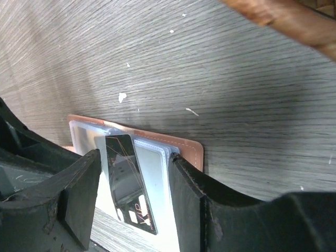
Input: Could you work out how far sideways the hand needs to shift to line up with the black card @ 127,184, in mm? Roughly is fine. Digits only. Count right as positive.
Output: -5
